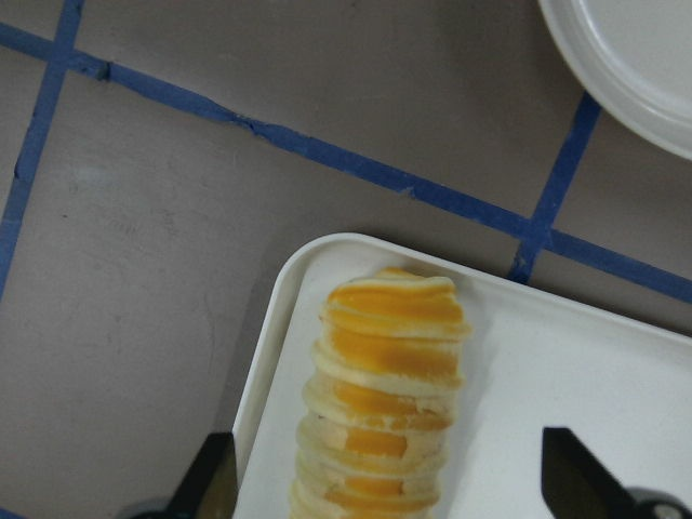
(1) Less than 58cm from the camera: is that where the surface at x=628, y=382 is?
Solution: Yes.
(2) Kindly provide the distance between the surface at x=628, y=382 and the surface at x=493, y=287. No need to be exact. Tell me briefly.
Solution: The distance is about 8cm.
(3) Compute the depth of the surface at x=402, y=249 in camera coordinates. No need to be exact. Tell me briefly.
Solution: Roughly 22cm.
